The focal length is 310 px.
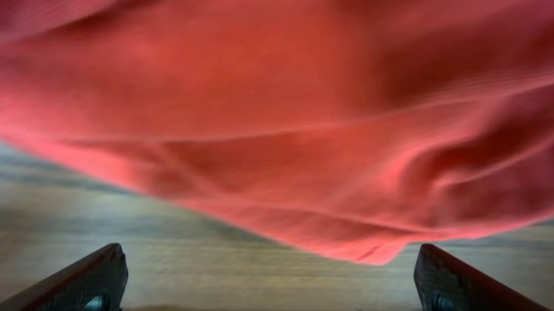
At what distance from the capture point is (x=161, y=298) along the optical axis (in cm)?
17.6

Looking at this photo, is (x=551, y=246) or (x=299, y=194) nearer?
(x=299, y=194)

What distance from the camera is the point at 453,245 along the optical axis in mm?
153

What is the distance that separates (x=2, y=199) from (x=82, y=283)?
2.93 inches

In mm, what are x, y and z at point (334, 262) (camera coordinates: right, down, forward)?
(29, 54, 159)

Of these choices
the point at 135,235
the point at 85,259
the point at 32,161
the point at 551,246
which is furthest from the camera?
the point at 551,246

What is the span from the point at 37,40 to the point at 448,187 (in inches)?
5.71

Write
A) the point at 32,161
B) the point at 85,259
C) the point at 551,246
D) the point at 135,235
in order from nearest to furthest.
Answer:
the point at 85,259, the point at 32,161, the point at 135,235, the point at 551,246

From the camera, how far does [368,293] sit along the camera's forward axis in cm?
18.4

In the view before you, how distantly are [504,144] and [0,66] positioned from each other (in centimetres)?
16.0

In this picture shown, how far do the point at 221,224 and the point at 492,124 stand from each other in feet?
0.357

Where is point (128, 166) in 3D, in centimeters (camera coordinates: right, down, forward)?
(-5.2, 0.4, 10.9)

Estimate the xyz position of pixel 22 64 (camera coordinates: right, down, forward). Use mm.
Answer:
(-69, -25, 83)

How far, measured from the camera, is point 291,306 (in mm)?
190

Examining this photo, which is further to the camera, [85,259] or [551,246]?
[551,246]

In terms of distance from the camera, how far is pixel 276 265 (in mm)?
158

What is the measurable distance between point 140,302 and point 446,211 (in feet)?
0.554

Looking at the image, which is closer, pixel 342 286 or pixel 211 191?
pixel 211 191

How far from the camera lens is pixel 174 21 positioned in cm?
7.8

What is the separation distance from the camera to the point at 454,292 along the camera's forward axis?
0.077 meters

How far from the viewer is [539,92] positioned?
0.322 feet

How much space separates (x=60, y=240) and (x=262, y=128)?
108 mm

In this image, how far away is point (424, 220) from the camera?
0.445 ft
